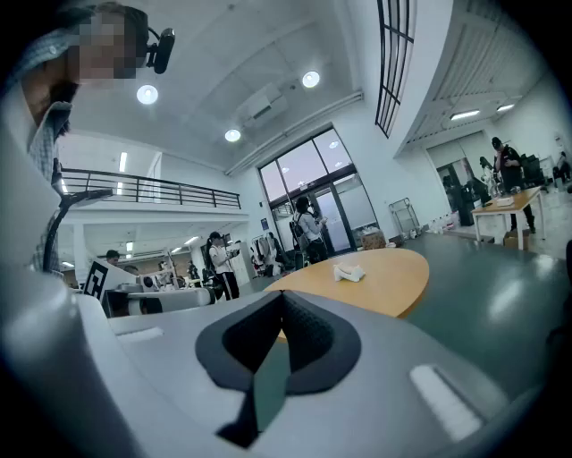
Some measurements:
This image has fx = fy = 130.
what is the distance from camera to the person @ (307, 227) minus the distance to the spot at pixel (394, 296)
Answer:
66 inches
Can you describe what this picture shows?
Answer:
It is a wide fisheye view of a large, high-ceilinged room with a gripper in front, a rounded wooden surface holding a crumpled white item, and several people standing around.
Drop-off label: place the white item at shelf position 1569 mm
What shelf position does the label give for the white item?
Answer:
1569 mm
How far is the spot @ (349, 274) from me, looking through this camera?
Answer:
24 inches
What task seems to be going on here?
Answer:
Someone seems to be using a gripper near a crumpled white item, perhaps to pick it up, though the exact task isn't clear.
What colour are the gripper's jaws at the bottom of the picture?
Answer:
The gripper's jaws are black.
